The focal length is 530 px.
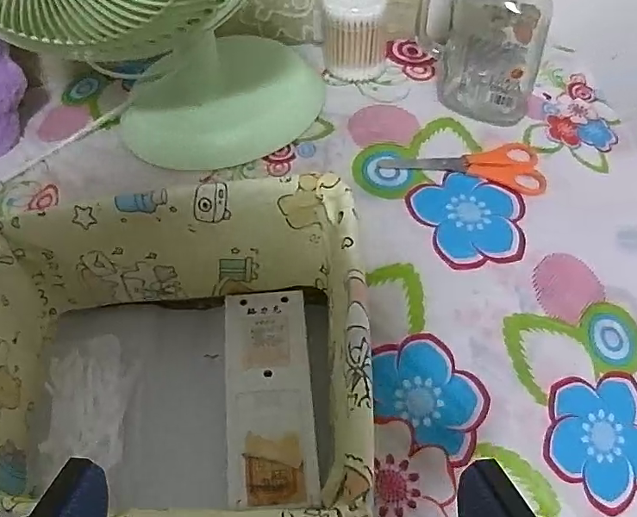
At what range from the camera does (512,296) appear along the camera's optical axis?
31.8cm

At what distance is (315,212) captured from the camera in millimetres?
253

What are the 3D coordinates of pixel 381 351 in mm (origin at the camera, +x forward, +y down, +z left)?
(300, 53, -36)

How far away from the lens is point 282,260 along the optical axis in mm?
278

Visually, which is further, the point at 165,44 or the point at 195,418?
the point at 165,44

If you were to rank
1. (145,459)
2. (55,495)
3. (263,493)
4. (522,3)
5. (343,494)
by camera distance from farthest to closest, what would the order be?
1. (522,3)
2. (145,459)
3. (263,493)
4. (343,494)
5. (55,495)

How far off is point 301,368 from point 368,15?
0.292m

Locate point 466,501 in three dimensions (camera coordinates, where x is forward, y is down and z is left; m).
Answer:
(0.104, 0.052, -0.033)

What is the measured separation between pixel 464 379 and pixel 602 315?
109 millimetres

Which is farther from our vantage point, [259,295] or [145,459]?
[259,295]

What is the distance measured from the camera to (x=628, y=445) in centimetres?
25.7

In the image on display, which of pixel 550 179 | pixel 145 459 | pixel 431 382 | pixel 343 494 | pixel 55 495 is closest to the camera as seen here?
pixel 55 495

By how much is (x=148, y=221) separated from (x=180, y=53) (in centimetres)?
19.0

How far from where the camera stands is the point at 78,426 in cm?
26.2

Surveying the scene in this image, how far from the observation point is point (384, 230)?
352 millimetres

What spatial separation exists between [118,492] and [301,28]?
0.437 metres

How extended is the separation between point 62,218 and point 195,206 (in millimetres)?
71

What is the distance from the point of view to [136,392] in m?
0.278

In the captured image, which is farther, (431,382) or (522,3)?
(522,3)

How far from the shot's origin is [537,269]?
1.081 ft

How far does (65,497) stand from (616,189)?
1.368 ft

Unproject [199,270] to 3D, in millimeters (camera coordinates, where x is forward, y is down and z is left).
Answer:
(281, 6, 64)

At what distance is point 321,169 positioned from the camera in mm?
388
